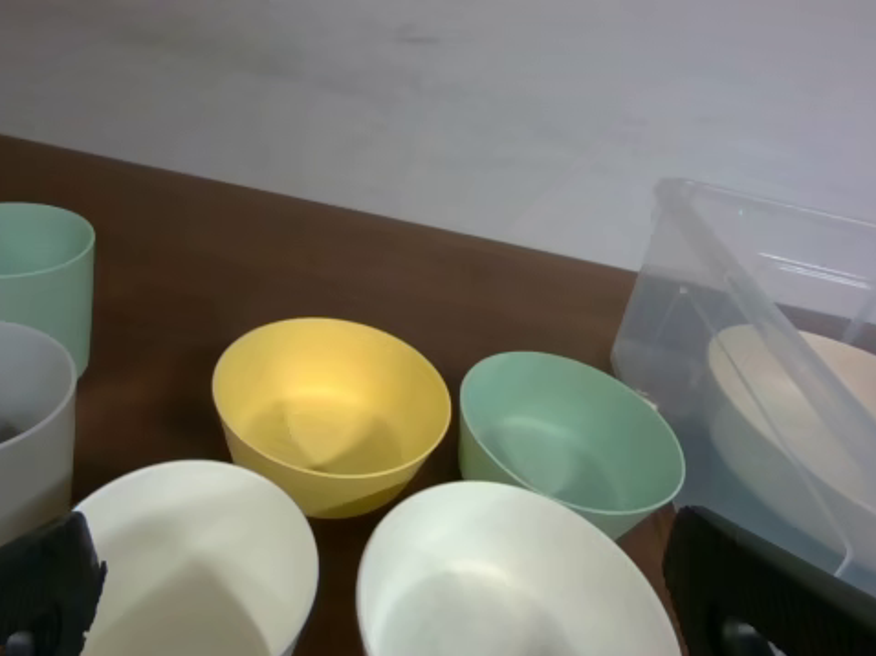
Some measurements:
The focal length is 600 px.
best vertical move in the frame to get away from the white bowl @ (499,579): up
As viewed by the camera, the white bowl @ (499,579) sits, relative to the gripper fingers, on the right.
Measured against the yellow bowl @ (332,394), the white bowl @ (499,579) falls to the right in the image.
the on-screen vertical direction for getting the white bowl @ (499,579) to the yellow bowl @ (332,394) is up
